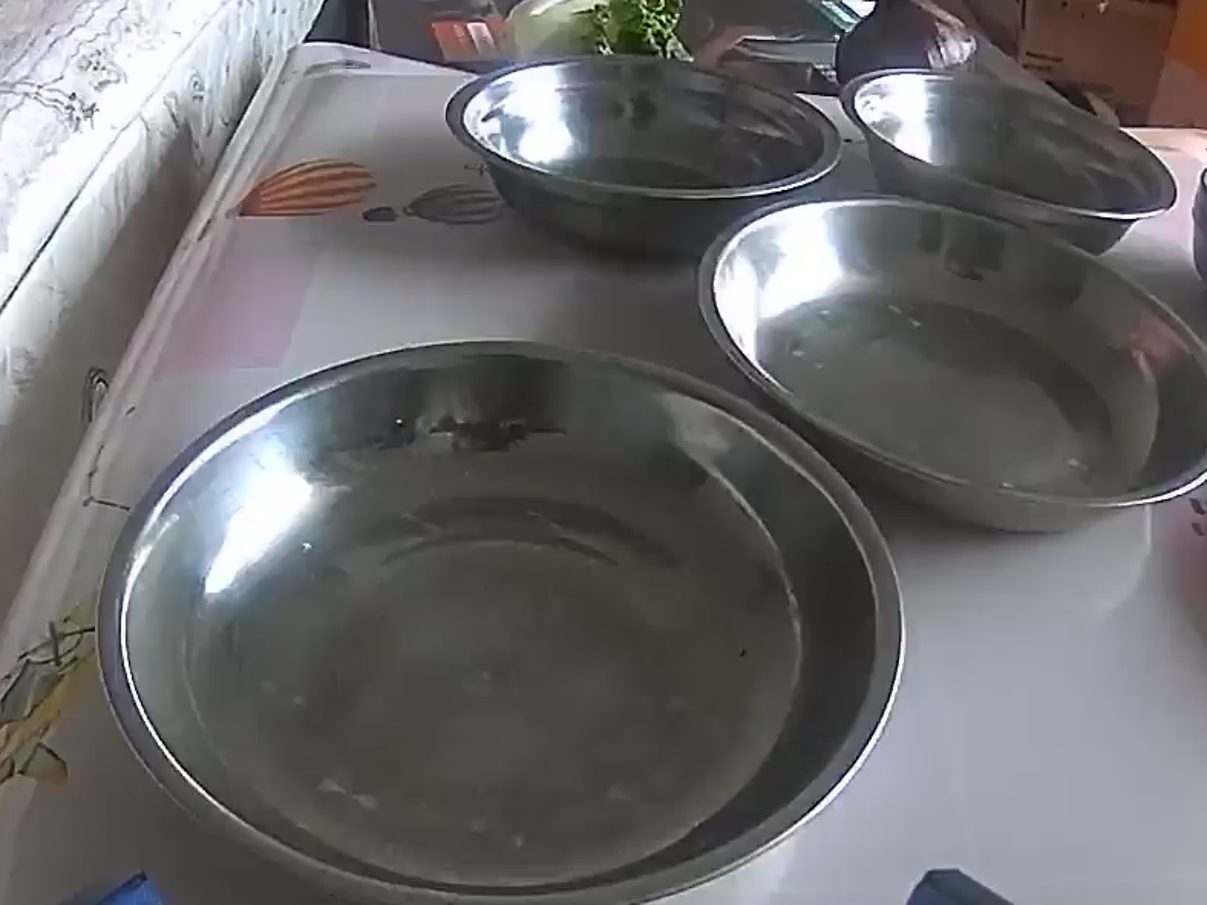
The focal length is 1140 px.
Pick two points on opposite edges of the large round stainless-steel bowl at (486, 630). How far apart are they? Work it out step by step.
Actual span ≈ 19.0 cm
Edges: (100, 630), (899, 630)
Apparent span = 899 - 100 = 799 px
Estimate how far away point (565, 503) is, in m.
0.330
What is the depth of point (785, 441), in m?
0.308
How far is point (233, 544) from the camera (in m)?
0.304
